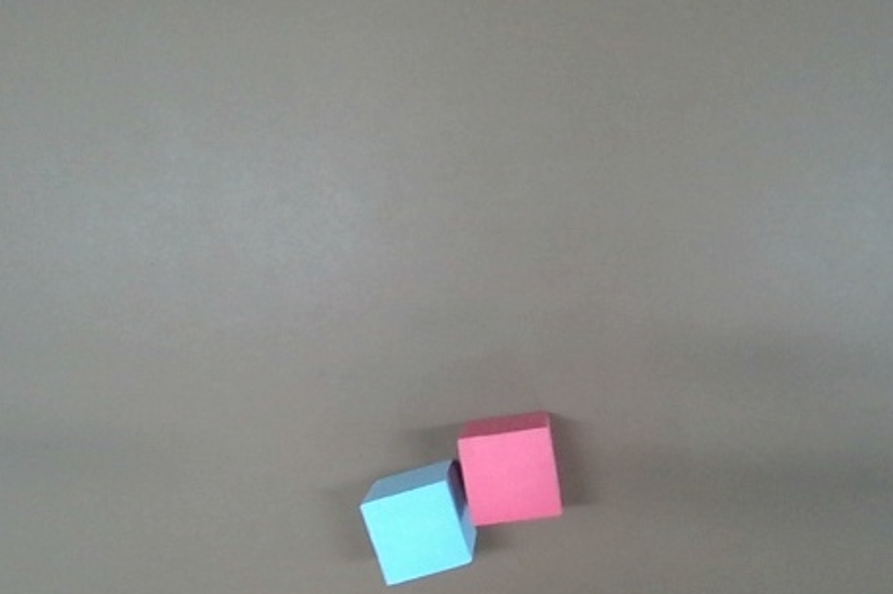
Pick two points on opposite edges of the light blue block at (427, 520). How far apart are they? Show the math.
True span: about 6.6 cm
Edges: (371, 537), (466, 509)
Span in the image = sqrt((466 - 371)^2 + (537 - 509)^2) = 99 px
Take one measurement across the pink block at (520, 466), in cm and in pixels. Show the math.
True span: about 5.8 cm
Edges: (465, 475), (554, 462)
Span in the image = sqrt((554 - 465)^2 + (475 - 462)^2) = 90 px
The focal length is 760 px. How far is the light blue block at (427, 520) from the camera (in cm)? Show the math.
Depth = focal length * true span / span in the image = 760 * 6.6 / 99 = 50.7 cm
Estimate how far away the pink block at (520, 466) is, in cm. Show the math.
Depth = focal length * true span / span in the image = 760 * 5.8 / 90 = 49.0 cm
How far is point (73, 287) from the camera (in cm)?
55.2
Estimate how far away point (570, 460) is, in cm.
54.8
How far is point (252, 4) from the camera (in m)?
0.518
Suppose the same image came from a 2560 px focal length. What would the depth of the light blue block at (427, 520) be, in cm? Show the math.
Depth = focal length * true span / span in the image = 2560 * 6.6 / 99 = 170.7 cm
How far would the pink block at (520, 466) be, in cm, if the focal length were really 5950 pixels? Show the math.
Depth = focal length * true span / span in the image = 5950 * 5.8 / 90 = 383.4 cm
